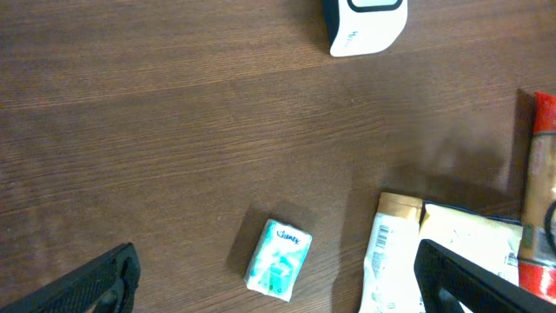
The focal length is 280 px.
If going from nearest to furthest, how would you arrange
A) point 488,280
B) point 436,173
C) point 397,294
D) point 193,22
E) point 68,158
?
point 488,280 → point 68,158 → point 397,294 → point 193,22 → point 436,173

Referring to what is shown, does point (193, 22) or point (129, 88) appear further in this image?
point (193, 22)

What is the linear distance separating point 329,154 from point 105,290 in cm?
30.9

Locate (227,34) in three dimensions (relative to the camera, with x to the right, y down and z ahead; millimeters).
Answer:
(-66, -157, 360)

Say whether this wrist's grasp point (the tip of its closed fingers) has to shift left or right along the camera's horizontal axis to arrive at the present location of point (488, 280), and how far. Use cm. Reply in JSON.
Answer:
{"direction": "right", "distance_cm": 5.1}

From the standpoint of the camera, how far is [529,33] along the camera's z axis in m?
0.456

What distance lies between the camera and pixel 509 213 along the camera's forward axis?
1.319 ft

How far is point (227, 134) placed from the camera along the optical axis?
343 millimetres

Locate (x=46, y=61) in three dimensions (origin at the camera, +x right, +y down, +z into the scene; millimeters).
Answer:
(-264, -109, 316)

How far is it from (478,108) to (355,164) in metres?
0.220

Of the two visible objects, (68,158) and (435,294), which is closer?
(435,294)

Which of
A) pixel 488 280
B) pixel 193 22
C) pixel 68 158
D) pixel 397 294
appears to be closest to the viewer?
pixel 488 280

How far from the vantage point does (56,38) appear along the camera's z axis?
12.66 inches

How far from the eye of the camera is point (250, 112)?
13.86 inches

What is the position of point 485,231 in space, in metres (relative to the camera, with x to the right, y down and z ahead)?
(0.251, 0.090, 0.339)

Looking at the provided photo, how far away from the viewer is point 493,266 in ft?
1.116

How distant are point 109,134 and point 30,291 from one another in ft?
0.581

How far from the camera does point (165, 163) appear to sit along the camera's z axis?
0.326 metres

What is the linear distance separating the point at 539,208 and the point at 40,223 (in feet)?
2.013

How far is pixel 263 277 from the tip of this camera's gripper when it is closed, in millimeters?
227

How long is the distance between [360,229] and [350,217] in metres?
0.020

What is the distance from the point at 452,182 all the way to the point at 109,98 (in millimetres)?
456

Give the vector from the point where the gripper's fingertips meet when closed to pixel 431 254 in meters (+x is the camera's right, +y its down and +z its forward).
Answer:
(0.047, -0.005, -0.011)

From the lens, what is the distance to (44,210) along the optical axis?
0.297m

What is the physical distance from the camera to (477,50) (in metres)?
0.431

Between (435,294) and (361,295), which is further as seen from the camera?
(361,295)

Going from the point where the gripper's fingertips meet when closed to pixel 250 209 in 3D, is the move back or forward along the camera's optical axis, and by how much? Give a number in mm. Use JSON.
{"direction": "forward", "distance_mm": 241}
